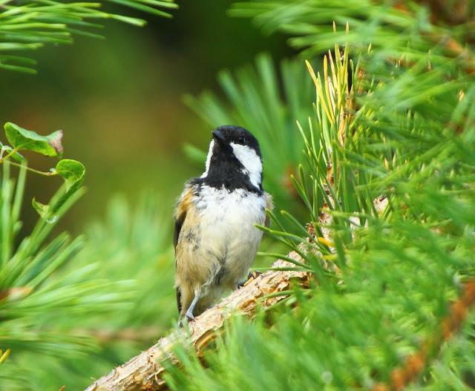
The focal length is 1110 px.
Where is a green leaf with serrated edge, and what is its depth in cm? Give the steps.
Pixel: (33, 140)
Endpoints: (5, 133), (61, 148)
Size in pixels = sqrt((61 - 5)**2 + (148 - 133)**2) = 58 px
True size ~ 2.7 cm
Depth = focal length * true size / size in pixels = 1110 * 2.7 / 58 = 51.7 cm
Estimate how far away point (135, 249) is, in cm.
74.9
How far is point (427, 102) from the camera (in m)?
0.440
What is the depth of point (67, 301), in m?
0.569
